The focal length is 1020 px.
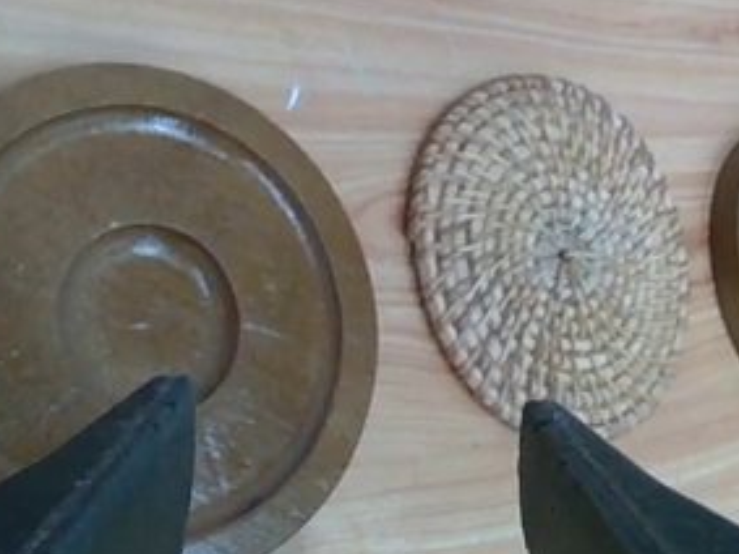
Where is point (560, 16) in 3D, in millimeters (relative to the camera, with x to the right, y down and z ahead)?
(59, -80, 317)

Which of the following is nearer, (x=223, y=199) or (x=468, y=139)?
(x=223, y=199)

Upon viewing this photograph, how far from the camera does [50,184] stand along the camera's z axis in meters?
0.20

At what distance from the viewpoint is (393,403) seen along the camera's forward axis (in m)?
0.25

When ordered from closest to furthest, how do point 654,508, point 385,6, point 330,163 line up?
point 654,508 < point 330,163 < point 385,6

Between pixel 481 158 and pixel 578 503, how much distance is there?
0.18m

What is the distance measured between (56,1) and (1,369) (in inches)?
3.26

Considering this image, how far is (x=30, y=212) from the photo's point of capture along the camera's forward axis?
20.2 centimetres

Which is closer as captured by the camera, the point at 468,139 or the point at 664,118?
the point at 468,139

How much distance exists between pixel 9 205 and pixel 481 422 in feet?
0.44

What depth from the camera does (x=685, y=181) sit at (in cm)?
33.8

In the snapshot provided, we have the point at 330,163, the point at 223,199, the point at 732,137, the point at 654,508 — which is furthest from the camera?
the point at 732,137

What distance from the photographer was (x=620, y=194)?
0.31 meters

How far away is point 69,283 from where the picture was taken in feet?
0.67

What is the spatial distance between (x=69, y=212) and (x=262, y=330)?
49 mm

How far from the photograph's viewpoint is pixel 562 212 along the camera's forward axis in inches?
11.52

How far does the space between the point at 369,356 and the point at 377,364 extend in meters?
0.02

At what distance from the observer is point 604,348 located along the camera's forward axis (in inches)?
11.51

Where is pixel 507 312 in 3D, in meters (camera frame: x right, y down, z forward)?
(0.037, 0.009, 0.273)

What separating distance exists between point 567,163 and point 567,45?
43mm

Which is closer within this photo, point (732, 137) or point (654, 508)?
point (654, 508)

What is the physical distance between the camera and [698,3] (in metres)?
0.36

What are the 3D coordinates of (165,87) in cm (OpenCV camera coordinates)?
(-4.4, -4.1, 22.1)
